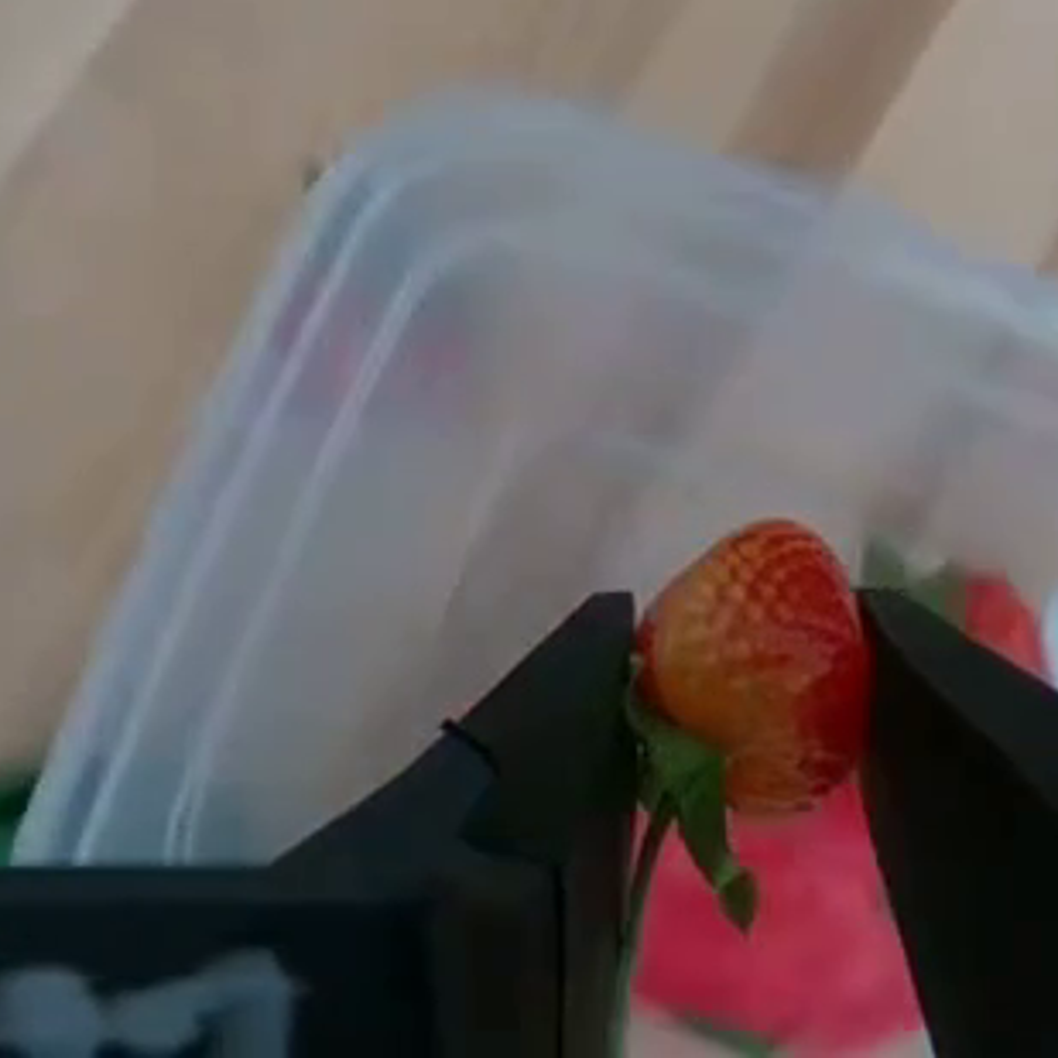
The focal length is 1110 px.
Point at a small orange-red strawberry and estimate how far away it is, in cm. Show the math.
Pixel: (754, 659)
Edge pixels: (689, 565), (853, 767)
Size in the image = sqrt((853 - 689)^2 + (767 - 565)^2) = 260 px
Real size ≈ 2.2 cm
Distance = focal length * real size / size in the image = 1110 * 2.2 / 260 = 9.4 cm
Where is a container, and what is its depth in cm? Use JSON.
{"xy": [604, 344], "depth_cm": 21.5}
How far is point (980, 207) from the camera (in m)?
0.22
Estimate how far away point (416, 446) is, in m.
0.21
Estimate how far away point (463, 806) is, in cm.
6.4
